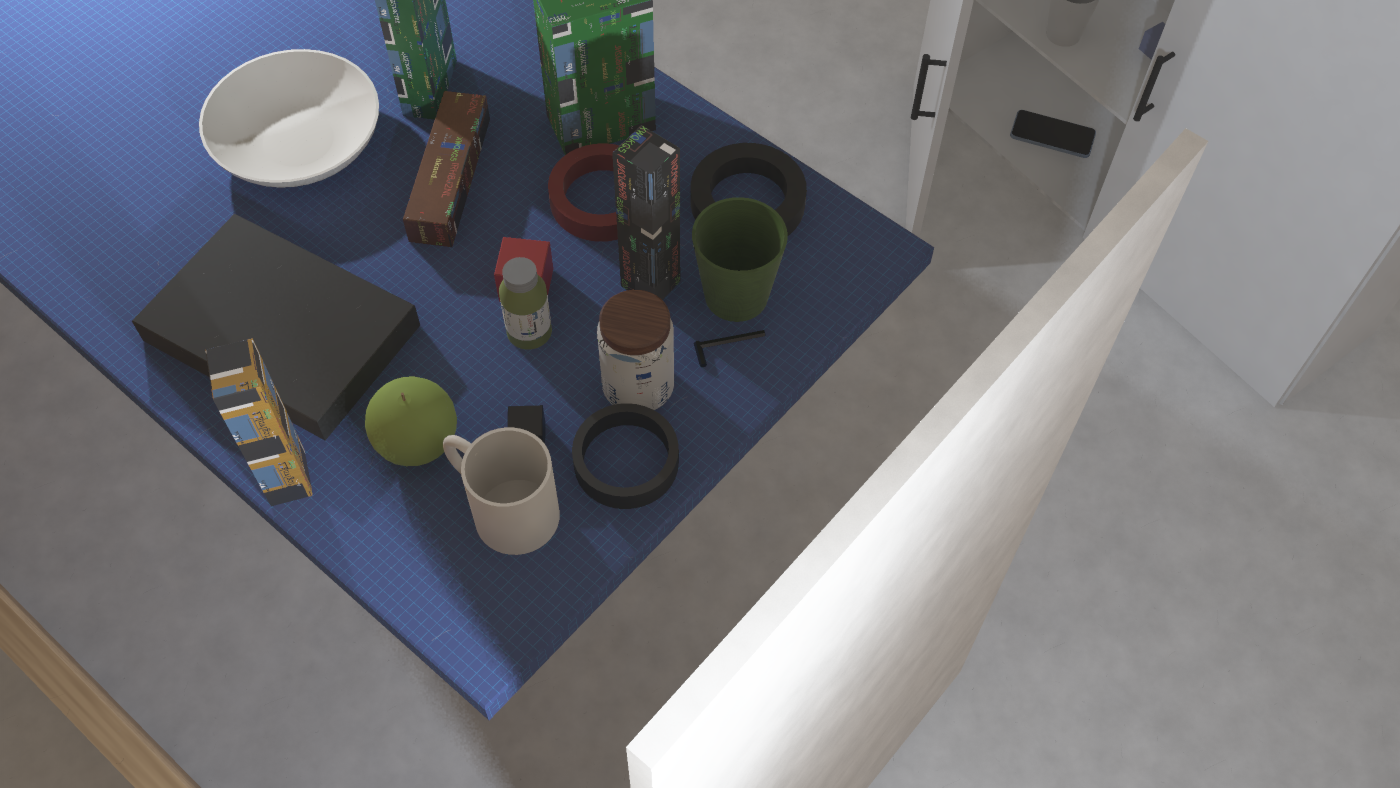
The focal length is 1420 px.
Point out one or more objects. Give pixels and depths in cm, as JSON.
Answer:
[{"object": "cup", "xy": [738, 248], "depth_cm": 134.9}]

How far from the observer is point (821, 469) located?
2.231m

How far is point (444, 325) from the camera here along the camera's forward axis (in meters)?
1.340

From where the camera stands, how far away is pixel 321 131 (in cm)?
145.8

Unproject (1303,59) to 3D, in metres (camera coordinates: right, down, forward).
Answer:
(0.796, -0.441, 1.878)

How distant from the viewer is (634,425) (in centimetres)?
128.4

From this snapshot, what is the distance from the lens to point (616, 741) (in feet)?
6.565

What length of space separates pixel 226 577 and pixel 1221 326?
1604 mm

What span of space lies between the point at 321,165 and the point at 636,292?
0.413 metres

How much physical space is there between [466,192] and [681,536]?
885mm

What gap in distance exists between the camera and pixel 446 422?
122.4 cm

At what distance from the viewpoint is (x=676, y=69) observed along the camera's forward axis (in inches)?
105.24

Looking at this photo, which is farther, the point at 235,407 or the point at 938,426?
the point at 235,407

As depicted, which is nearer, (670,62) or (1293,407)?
(1293,407)

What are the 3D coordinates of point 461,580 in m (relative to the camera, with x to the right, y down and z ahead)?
(-0.202, 0.158, 1.204)

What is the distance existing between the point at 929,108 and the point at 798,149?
36.9cm

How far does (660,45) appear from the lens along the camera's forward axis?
2.705m

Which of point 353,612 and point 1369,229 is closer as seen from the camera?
point 1369,229
